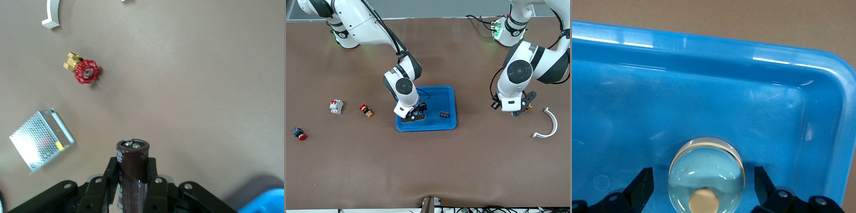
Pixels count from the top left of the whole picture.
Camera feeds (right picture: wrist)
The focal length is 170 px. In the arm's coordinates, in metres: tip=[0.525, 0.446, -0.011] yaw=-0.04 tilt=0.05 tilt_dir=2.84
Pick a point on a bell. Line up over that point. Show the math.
Bell: at (706, 179)
Where the gripper would land: (703, 169)
Offset right in the image: about 0.007 m
Offset up in the image: about 0.015 m, after correcting for the viewing angle (in raw pixels, the point is below the landing spot)
Image right, in the arm's axes = (cos(yaw), sin(yaw)) = (cos(-0.04), sin(-0.04)) = (0.999, -0.040)
Image up, in the arm's axes = (-sin(yaw), cos(yaw)) = (0.040, 0.999)
Move = offset right * image right + offset up * image up = 0.007 * (0.999, -0.040) + 0.015 * (0.040, 0.999) = (0.008, 0.015) m
Target = tip + move = (0.525, 0.446) + (0.008, 0.015) = (0.533, 0.461) m
Distance to move = sqrt(0.008^2 + 0.015^2) = 0.017 m
Lined up before moving (within 0.02 m)? 0.017 < 0.02, so yes
